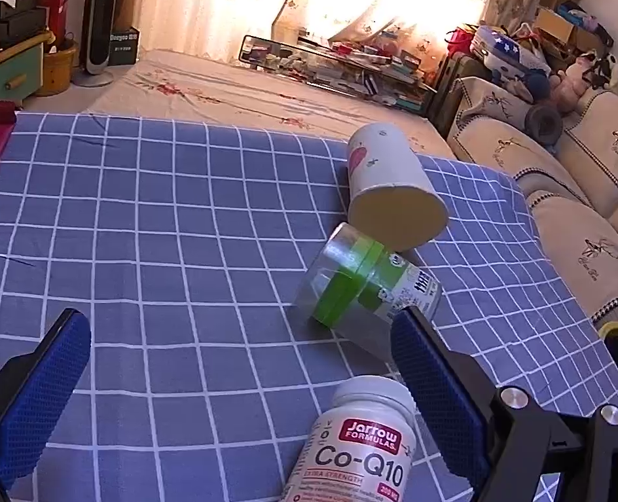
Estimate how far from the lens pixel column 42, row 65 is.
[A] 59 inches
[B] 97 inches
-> [A]
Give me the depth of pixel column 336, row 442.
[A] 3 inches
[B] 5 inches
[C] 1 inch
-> [B]
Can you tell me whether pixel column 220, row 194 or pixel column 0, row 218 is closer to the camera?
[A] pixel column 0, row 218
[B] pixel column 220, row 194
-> [A]
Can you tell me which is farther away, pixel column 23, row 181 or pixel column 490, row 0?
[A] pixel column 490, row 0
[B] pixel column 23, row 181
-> [A]
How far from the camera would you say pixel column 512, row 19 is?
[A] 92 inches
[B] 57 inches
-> [A]
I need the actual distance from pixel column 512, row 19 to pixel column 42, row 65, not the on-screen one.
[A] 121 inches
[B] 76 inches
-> [A]
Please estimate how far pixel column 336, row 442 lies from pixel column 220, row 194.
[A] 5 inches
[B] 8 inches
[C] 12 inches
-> [B]
